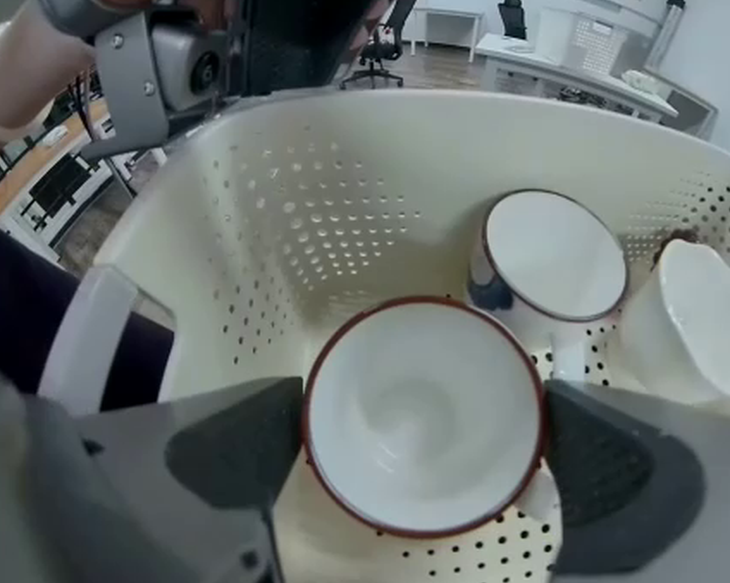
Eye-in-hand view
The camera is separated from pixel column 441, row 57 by 2.73 meters.
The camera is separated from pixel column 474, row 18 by 2.21 meters.
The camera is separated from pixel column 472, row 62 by 2.58 meters.
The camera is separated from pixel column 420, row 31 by 2.85 meters.
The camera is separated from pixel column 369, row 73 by 2.13 meters.
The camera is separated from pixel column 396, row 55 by 1.87 meters.
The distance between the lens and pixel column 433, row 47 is 3.05 meters.
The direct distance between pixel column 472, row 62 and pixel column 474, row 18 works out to 0.71 meters.
